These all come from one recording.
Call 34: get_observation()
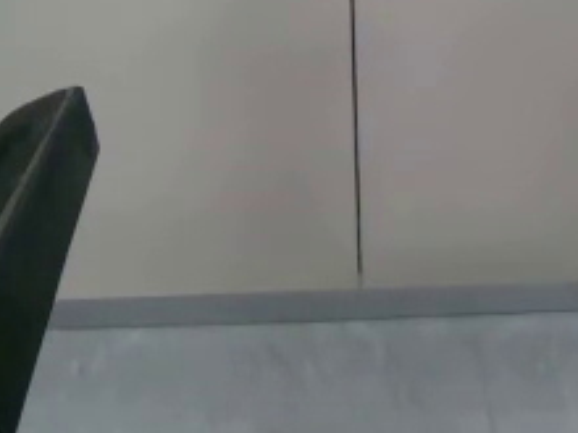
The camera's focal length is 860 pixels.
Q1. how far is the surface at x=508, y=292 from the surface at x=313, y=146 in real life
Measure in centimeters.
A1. Close to 30.6 centimeters.

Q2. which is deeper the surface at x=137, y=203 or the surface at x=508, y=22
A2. The surface at x=137, y=203 is deeper.

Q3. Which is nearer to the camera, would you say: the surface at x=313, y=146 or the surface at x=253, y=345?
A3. The surface at x=313, y=146, by the look of it.

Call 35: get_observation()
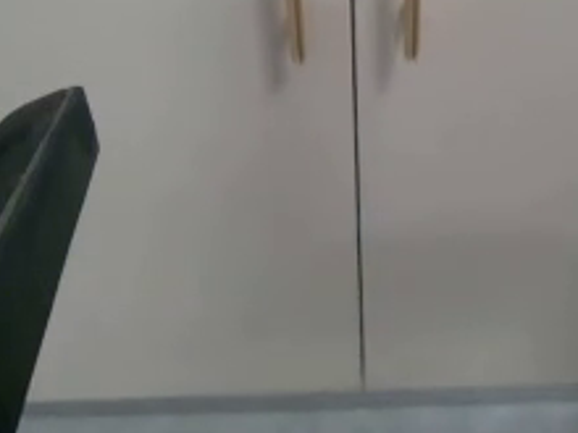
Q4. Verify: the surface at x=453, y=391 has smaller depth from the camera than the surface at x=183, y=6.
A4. nope

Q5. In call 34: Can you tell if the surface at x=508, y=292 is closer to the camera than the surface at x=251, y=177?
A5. nope

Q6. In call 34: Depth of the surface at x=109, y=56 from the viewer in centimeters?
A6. About 65.2 centimeters.

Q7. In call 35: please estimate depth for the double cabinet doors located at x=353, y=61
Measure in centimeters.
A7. Somewhere near 64.1 centimeters.

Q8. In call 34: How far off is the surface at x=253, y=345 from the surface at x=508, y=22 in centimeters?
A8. Looks like 45.1 centimeters.

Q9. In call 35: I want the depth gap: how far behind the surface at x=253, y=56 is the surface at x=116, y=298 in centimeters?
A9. 20.8 centimeters, approximately.

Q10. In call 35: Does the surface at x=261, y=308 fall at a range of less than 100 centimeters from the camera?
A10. yep

